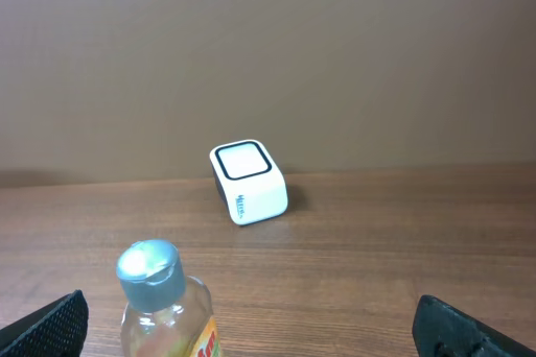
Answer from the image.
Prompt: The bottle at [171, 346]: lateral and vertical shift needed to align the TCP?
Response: 4.1 centimeters to the left / 7.7 centimeters down

